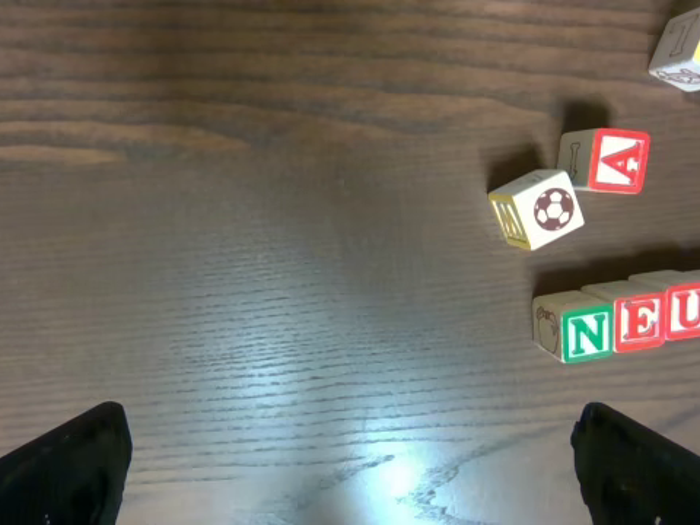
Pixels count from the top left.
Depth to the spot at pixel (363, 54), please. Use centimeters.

Looks like 23.7 cm.

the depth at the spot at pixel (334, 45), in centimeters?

That's 23.4 cm.

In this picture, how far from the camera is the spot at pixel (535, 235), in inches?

That's 9.2 in.

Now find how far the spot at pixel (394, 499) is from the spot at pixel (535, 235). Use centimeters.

That's roughly 17.7 cm.

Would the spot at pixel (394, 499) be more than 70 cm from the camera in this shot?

no

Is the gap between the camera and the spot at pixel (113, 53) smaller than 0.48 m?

yes

